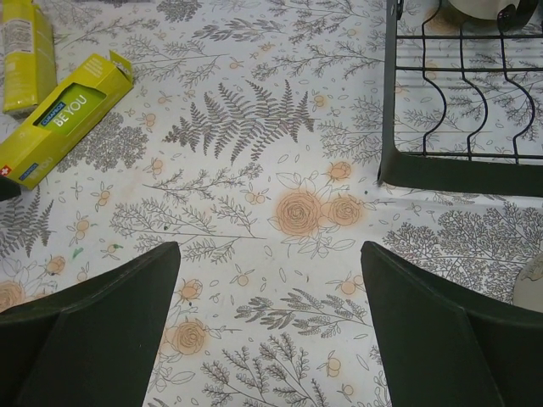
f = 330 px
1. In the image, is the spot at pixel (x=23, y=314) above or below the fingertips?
below
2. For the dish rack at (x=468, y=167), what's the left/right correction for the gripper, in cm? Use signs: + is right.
+13.4
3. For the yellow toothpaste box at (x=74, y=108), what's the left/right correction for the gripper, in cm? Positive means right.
-20.9
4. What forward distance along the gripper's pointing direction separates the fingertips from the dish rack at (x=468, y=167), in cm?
8.4
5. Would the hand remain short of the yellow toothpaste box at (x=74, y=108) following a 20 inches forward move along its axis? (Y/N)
N
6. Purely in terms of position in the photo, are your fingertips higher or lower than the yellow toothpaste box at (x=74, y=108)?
lower
